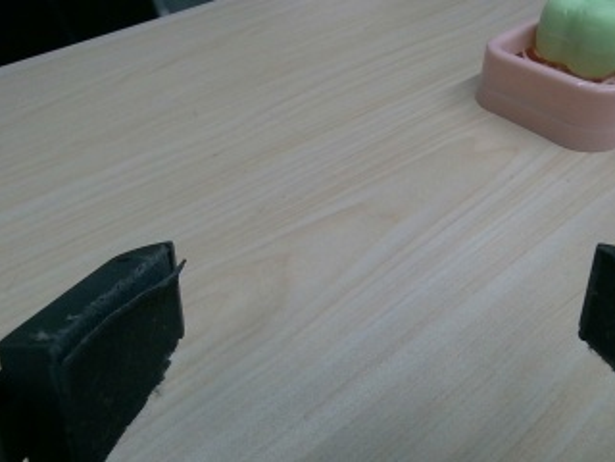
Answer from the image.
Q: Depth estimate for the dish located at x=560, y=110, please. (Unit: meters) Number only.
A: 0.203
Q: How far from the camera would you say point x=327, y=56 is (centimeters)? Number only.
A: 31.3
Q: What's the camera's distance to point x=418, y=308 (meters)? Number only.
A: 0.162
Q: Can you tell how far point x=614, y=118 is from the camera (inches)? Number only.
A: 7.6
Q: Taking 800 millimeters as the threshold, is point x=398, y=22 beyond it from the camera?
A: no
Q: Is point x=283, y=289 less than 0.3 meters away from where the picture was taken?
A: yes
